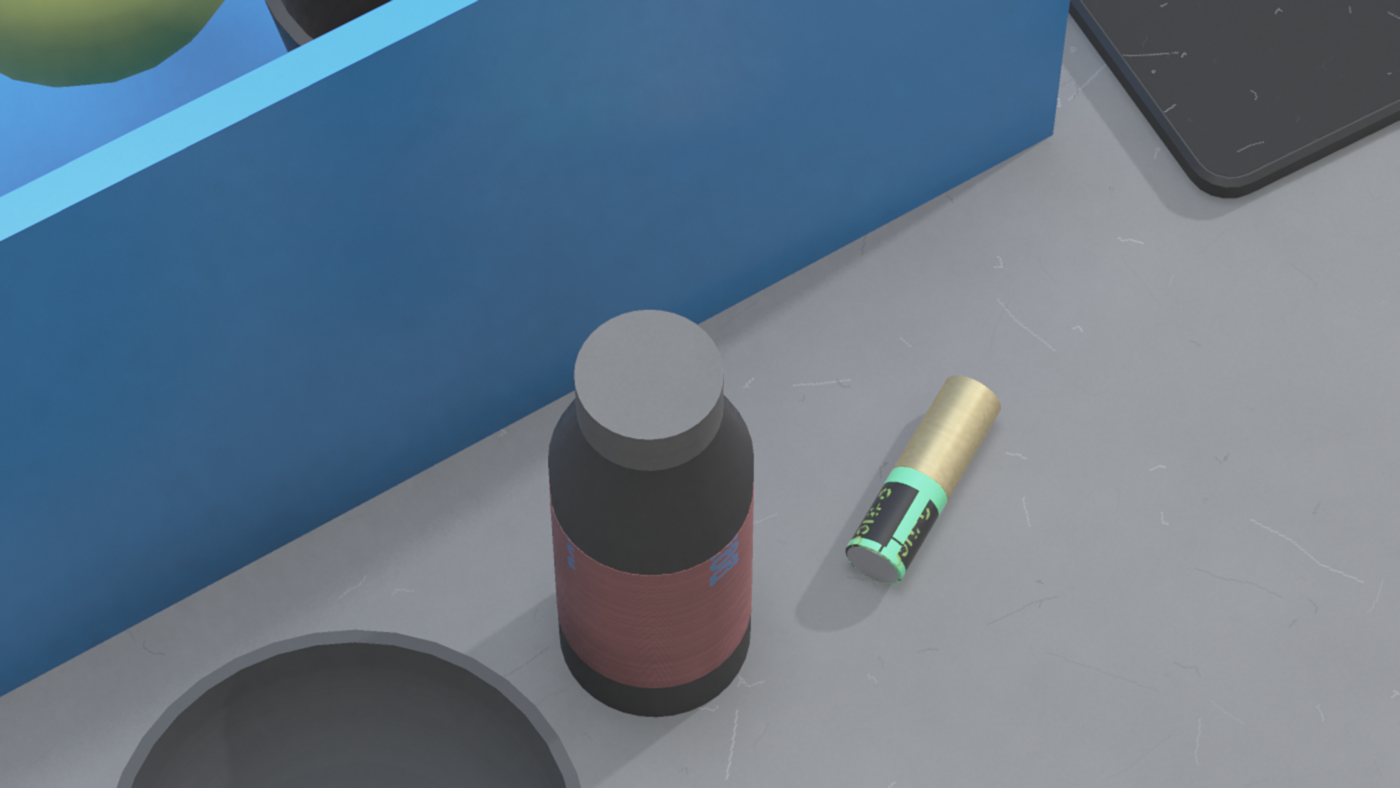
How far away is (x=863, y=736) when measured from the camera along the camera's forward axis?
3.188 ft

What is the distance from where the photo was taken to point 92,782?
3.171 ft

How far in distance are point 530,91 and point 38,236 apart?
113 mm

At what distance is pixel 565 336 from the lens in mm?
992

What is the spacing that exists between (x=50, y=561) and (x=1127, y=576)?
24.0cm

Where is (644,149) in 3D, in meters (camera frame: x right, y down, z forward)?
(-0.012, -0.052, 0.946)

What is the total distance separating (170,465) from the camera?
0.94 meters

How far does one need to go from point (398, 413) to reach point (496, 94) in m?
0.11

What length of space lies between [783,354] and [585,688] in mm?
97

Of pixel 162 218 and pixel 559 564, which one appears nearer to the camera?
pixel 162 218

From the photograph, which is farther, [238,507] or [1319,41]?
[1319,41]

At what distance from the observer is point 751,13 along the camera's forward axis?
926 millimetres

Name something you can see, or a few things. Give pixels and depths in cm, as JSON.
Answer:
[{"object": "battery", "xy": [923, 479], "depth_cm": 98.7}]

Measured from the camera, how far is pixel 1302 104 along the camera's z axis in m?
1.04

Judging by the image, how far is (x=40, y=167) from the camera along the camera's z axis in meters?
1.04

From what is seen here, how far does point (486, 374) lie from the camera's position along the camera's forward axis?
3.233ft

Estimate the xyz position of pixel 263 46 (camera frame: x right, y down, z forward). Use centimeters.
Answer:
(-10.5, -8.3, 105.9)
